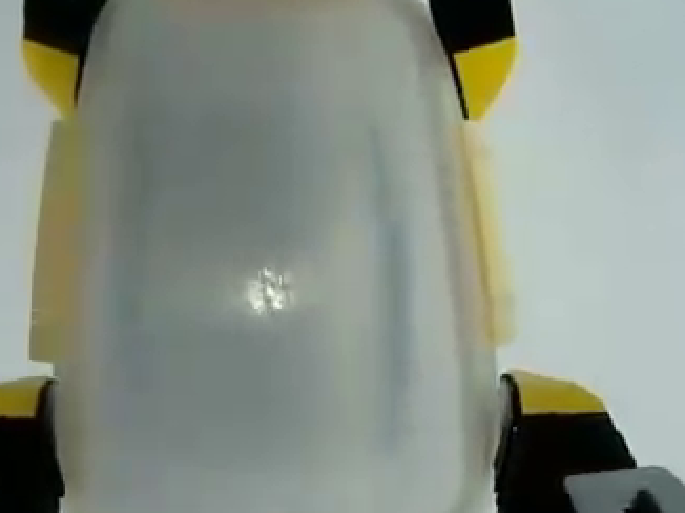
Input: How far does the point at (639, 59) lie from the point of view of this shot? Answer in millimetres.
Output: 258
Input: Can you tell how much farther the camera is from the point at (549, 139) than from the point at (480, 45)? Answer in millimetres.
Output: 98
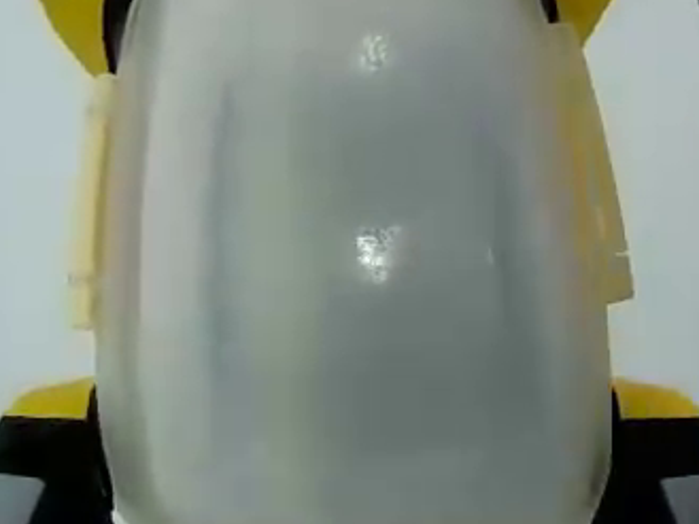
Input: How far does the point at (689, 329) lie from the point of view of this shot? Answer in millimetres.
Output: 137
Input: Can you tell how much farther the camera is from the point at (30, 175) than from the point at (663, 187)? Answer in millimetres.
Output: 34
